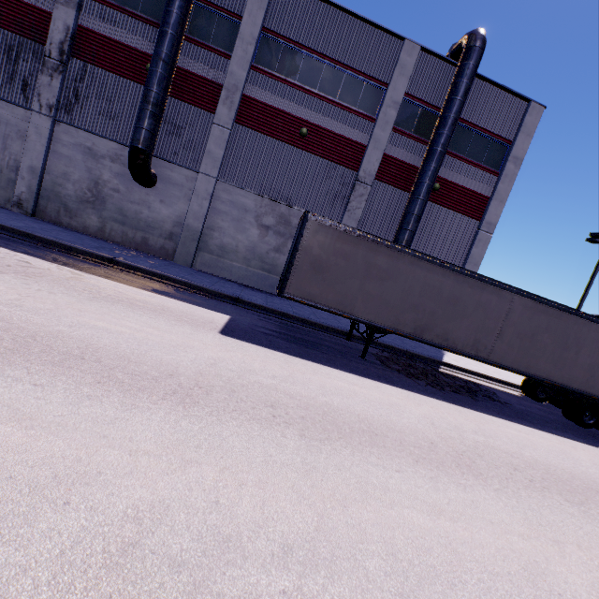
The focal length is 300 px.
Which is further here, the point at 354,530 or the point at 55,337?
the point at 55,337

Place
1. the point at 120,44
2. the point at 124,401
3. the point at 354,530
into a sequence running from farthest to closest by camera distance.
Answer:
the point at 120,44
the point at 124,401
the point at 354,530

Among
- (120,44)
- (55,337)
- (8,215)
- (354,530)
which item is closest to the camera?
(354,530)

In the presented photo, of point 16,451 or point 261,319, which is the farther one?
point 261,319

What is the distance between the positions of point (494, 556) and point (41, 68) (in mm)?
22542

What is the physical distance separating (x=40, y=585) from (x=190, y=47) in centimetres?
1957

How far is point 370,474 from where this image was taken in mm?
4168

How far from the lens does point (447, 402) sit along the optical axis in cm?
868

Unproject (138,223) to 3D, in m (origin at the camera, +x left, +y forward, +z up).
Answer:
(8.51, 15.79, 4.02)

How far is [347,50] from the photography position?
15.6 meters

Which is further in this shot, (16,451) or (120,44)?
(120,44)

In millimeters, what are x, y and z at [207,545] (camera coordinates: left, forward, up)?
(766, 2488, -2041)

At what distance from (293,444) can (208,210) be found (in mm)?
14332

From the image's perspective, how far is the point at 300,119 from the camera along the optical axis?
1586 centimetres

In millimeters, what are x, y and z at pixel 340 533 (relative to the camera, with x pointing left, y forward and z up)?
(-413, 3035, -2376)

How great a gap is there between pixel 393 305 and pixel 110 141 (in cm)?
1583

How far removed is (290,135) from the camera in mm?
15930

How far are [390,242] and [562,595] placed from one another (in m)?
8.27

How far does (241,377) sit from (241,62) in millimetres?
16276

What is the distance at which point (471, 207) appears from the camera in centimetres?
1766

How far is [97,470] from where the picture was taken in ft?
9.27

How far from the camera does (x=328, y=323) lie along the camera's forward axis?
1363 cm

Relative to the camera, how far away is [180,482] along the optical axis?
2998mm
